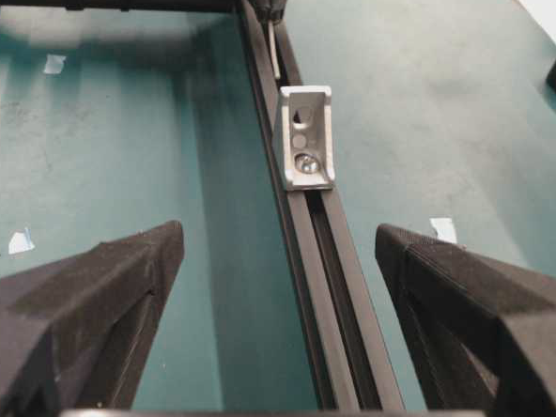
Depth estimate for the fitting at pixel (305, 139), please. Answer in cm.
23 cm.
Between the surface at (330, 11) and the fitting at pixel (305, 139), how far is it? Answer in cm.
19 cm.
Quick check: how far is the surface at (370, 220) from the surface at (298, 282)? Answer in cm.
7 cm.
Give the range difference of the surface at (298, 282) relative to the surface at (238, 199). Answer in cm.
-6 cm.
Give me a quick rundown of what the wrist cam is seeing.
Two dark gripper fingers come in from the lower left and lower right over a greenish surface. Between them a dark grooved rail runs up the frame, with a small silver metal bracket with a bolt in it sitting on the rail. A few small white scraps lie on the surface around it.
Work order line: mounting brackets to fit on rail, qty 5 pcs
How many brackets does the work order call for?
5 pcs
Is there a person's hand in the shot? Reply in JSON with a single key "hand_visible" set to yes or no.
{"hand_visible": "no"}
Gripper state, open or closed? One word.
Open
